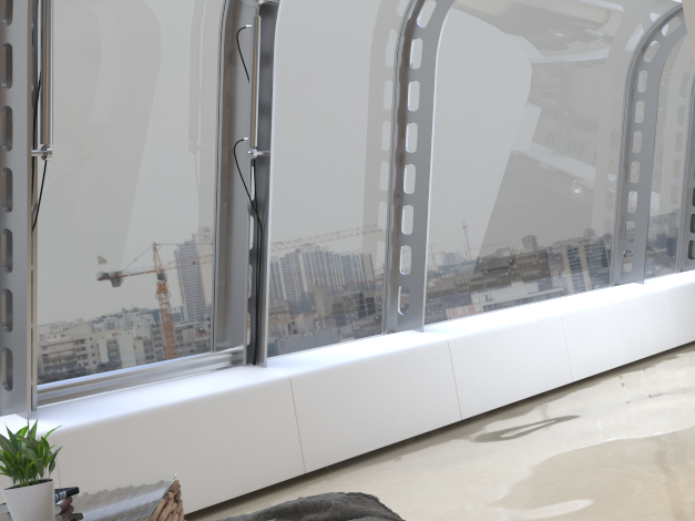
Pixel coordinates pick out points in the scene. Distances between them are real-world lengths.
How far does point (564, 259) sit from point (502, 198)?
4.06ft

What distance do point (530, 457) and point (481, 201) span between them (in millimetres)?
3034

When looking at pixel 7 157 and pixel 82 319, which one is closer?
pixel 7 157

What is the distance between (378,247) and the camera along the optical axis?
7094 mm

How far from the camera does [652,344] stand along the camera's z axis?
9.13 metres

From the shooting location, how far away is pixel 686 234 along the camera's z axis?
10.9 m

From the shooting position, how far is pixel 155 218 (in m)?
5.64

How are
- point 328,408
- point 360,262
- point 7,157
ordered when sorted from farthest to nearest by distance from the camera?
point 360,262, point 328,408, point 7,157

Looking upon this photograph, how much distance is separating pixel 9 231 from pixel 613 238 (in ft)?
21.1

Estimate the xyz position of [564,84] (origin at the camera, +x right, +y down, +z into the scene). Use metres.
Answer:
(1.94, -1.57, 8.66)

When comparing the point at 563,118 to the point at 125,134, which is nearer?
the point at 125,134

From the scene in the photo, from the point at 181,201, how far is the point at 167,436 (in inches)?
54.6

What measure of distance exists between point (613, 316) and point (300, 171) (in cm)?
367

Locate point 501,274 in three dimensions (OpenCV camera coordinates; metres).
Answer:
(1.31, 0.12, 8.31)

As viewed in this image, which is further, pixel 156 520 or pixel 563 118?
pixel 563 118

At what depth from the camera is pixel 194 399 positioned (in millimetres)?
5335

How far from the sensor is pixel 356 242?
691cm

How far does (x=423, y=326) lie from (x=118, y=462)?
9.16ft

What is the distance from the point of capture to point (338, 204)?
22.1 ft

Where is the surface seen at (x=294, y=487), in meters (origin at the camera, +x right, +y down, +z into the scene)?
(-0.31, 1.31, 5.74)

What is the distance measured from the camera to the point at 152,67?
216 inches

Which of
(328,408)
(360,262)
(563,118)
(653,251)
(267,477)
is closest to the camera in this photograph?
(267,477)

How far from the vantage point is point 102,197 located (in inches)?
211
